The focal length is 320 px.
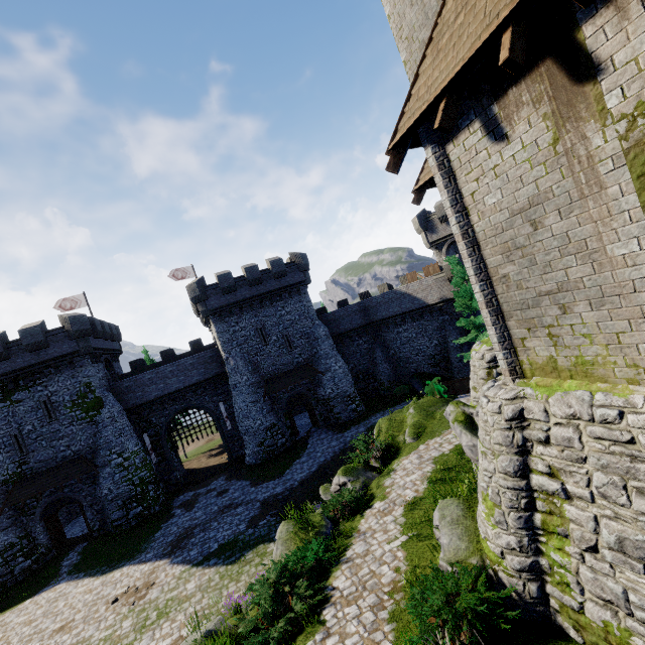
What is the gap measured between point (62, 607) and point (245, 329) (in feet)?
68.1

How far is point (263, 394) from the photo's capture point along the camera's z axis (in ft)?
96.8

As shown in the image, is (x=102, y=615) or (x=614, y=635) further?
(x=102, y=615)

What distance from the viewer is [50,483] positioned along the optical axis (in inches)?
939

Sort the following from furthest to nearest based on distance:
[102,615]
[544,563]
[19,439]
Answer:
[19,439] > [102,615] > [544,563]

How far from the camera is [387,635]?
7227 millimetres

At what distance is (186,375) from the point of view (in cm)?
3091

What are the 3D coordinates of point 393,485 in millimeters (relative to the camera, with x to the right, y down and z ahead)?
(3021, 6920, 13711)

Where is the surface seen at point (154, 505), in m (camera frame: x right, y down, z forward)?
(-13.56, 14.78, 26.06)

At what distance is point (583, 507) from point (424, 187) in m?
9.46

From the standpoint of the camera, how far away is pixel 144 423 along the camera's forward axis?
97.7 ft

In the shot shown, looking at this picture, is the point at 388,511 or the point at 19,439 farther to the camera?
the point at 19,439

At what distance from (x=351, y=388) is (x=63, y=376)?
24.4 meters

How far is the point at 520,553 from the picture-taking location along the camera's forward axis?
6.54 meters

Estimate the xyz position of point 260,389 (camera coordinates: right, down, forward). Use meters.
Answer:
(-5.75, 6.21, 29.91)

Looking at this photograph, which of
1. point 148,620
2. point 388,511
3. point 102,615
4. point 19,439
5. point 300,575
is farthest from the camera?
point 19,439

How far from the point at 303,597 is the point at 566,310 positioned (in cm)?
977

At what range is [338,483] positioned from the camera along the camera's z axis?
15.5m

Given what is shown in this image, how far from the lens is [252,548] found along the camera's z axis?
16406 millimetres

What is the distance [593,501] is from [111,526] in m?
31.5

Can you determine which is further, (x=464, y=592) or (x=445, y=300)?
(x=445, y=300)

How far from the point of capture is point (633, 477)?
4.82 metres

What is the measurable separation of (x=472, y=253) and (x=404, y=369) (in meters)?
29.5
